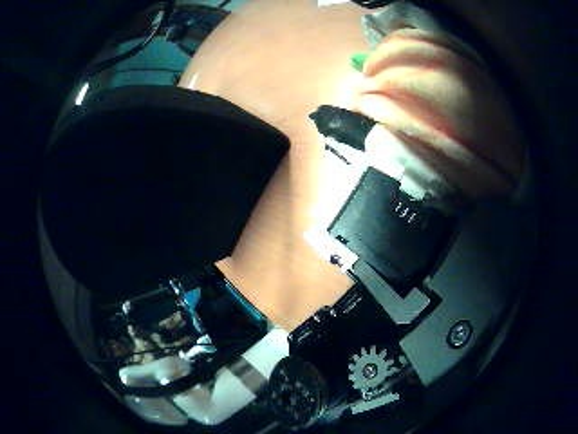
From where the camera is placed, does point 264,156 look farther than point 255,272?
No

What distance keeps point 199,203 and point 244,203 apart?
6.5 centimetres

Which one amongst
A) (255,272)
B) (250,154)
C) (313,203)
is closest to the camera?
(250,154)

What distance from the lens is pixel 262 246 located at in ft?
0.700

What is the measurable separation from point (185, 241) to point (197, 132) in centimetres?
13.5

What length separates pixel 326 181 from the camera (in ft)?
0.434

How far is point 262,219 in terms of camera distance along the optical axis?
0.201 metres

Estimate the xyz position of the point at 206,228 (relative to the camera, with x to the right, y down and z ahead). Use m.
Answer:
(-0.103, 0.021, 0.162)

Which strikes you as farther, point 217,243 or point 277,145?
point 217,243

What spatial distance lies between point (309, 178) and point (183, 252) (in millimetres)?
194

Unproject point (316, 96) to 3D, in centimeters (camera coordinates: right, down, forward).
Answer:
(3.4, -12.7, 11.7)

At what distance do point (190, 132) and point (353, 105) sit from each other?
14.0 centimetres

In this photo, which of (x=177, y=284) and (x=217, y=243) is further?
(x=177, y=284)

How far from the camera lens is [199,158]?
0.090 m

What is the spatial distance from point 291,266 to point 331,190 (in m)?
0.116

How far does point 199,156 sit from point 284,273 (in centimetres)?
18.3

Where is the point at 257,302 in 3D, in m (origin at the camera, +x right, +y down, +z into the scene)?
(-0.063, 0.202, 0.267)

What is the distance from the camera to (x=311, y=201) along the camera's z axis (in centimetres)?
14.7

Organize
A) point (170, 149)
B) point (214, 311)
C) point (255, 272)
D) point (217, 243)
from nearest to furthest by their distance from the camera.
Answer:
point (170, 149), point (217, 243), point (255, 272), point (214, 311)

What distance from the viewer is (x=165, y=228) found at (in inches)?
4.32

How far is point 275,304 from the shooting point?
0.225 metres

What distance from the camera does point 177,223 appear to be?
4.69 inches

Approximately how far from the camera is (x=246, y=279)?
272 millimetres
